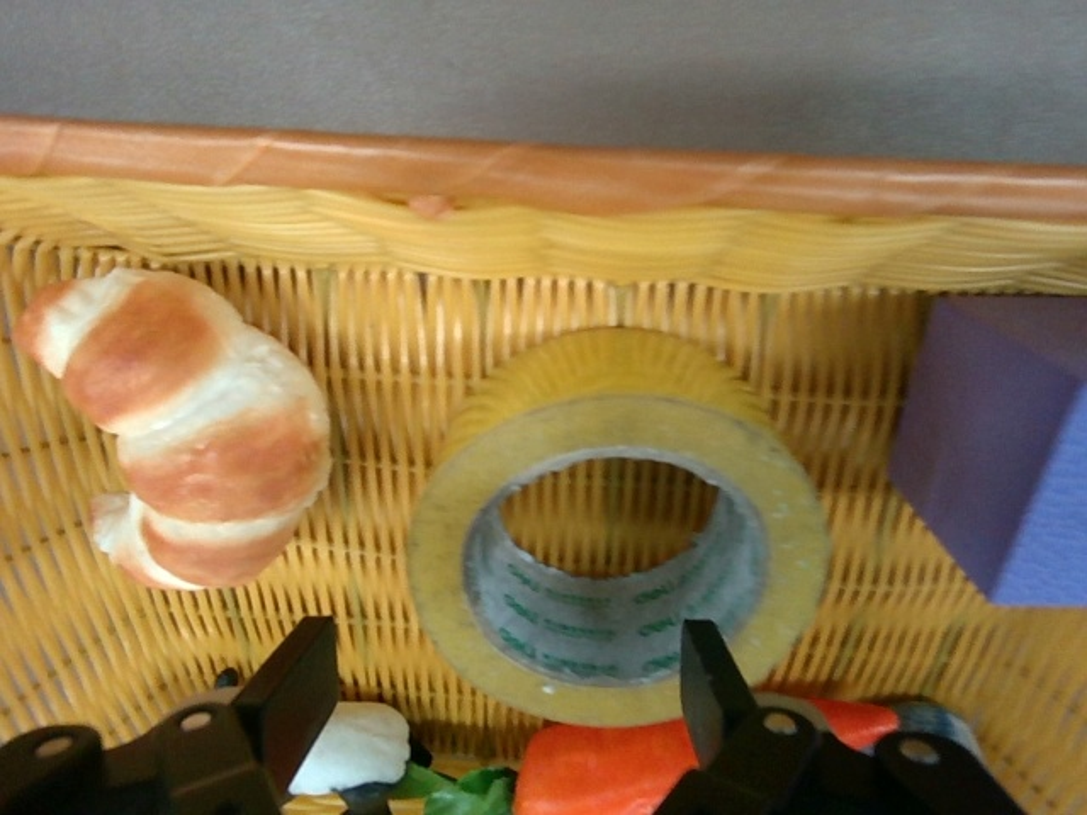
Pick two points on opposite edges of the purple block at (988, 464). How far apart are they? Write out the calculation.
Real size ~ 7.9 cm
Opposite edges: (988, 297), (988, 596)
Apparent size = 596 - 297 = 299 px
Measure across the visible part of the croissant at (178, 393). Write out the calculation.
Real size ~ 9.2 cm
Opposite edges: (129, 270), (252, 578)
Apparent size = sqrt((252 - 129)**2 + (578 - 270)**2) = 332 px
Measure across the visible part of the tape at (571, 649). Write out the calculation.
Real size ~ 11.2 cm
Opposite edges: (438, 649), (771, 430)
Apparent size = sqrt((771 - 438)**2 + (649 - 430)**2) = 399 px
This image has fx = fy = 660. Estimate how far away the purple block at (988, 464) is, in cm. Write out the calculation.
Distance = focal length * real size / apparent size = 660 * 7.9 / 299 = 17.4 cm
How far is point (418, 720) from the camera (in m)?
0.27
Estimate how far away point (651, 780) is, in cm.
24.0
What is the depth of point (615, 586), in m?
0.23
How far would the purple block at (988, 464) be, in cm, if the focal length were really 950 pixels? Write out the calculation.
Distance = focal length * real size / apparent size = 950 * 7.9 / 299 = 25.1 cm
